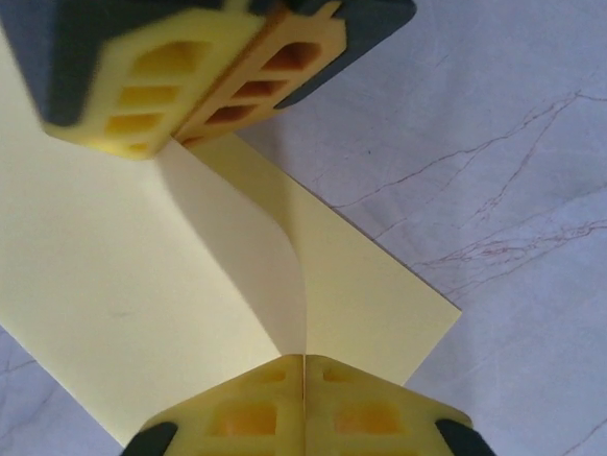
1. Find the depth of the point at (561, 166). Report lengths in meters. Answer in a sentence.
The distance from the camera to the point at (561, 166) is 0.113 meters.
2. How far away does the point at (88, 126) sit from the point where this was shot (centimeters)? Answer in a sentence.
Measured from the camera, the point at (88, 126) is 6.3 centimeters away.
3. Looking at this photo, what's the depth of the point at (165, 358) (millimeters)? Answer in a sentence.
Relative to the camera, the point at (165, 358) sits at a depth of 121 millimeters.
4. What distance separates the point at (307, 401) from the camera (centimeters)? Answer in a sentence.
The depth of the point at (307, 401) is 7.0 centimeters.
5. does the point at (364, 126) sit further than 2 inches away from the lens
Yes.
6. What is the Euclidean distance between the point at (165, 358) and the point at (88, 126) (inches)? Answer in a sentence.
The point at (165, 358) and the point at (88, 126) are 3.2 inches apart.
